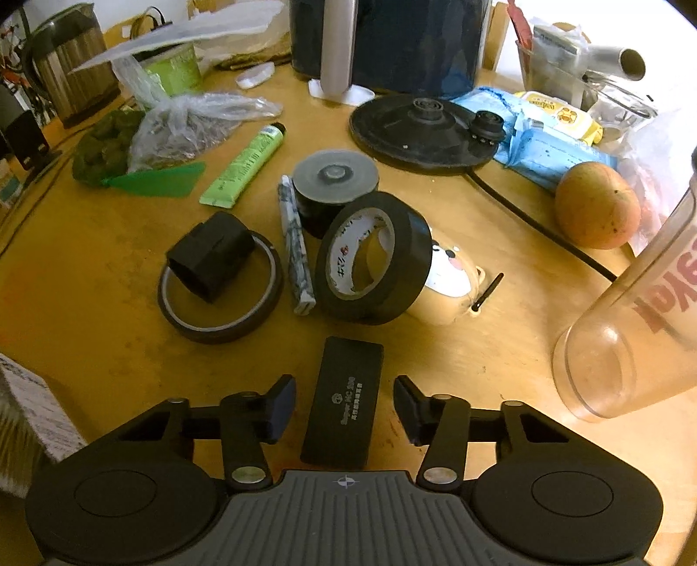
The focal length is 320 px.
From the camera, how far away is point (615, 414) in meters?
0.13

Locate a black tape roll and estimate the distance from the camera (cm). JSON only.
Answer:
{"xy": [374, 257], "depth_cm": 17.2}

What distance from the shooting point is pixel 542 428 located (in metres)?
0.08

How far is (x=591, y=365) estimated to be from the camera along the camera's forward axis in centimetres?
13.6

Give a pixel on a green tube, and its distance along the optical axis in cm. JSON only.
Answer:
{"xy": [244, 168], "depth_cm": 23.9}

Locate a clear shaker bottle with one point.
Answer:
[631, 327]

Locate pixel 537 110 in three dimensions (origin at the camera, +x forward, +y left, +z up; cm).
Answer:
(25.3, -20.6, 21.9)

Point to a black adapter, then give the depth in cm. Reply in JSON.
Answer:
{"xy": [211, 257], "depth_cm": 17.1}

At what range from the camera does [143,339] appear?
0.19 metres

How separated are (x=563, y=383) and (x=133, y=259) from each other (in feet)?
1.00

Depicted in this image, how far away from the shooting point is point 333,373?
0.536 feet

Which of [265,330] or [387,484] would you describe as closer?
[387,484]

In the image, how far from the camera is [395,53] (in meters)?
0.26

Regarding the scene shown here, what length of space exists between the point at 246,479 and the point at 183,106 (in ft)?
1.15

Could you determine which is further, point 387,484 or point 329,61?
point 329,61

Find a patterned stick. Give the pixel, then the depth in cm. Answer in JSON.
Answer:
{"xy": [296, 253], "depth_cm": 19.3}

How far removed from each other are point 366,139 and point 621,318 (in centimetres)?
23.2

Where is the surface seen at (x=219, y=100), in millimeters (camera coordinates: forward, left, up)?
(267, 122, 219)

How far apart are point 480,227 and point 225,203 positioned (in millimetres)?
188

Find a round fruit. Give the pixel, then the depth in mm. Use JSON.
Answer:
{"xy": [596, 205], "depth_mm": 174}

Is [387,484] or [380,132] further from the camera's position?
[380,132]

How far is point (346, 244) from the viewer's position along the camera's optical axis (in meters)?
0.18

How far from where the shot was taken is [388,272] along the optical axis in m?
0.15
